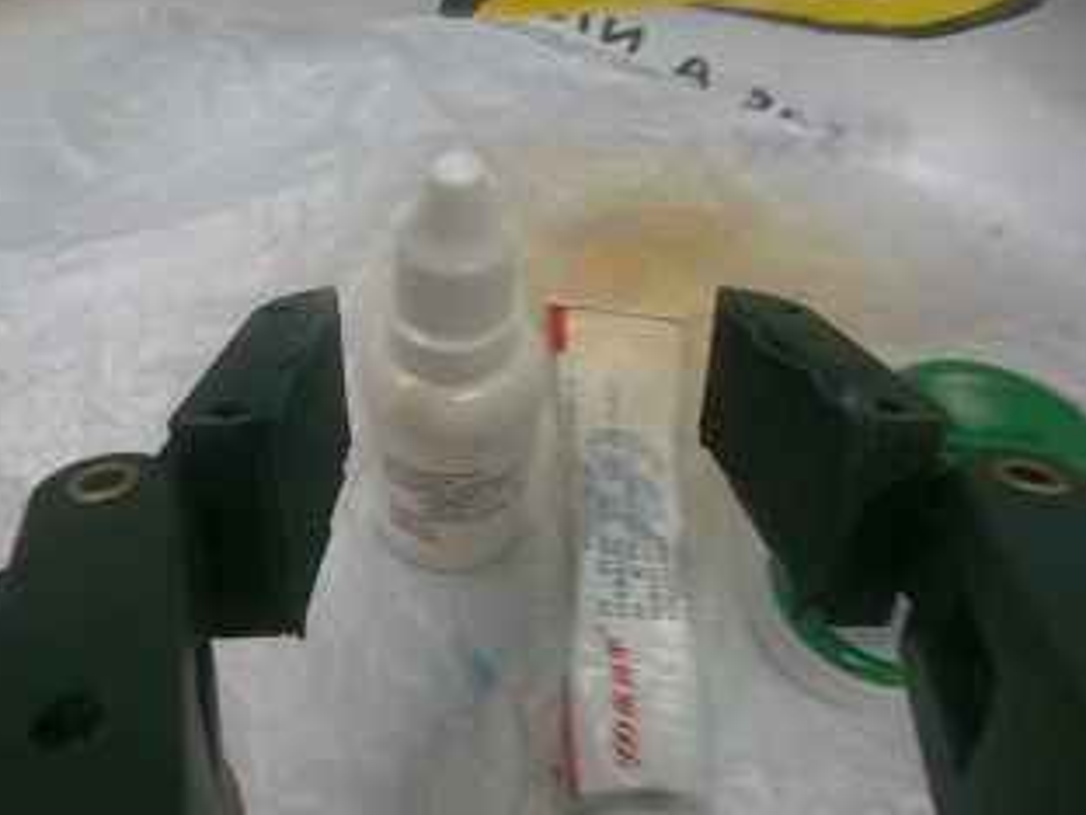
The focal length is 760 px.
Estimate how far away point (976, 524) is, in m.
0.07
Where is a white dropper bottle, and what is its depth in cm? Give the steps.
Pixel: (454, 356)
Edges: (365, 348), (544, 377)
Span in the image = sqrt((544 - 365)**2 + (377 - 348)**2) = 181 px
Real span ~ 2.9 cm
Depth = focal length * real span / span in the image = 760 * 2.9 / 181 = 12.2 cm
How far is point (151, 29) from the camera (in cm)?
25.3
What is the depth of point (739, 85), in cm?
25.8
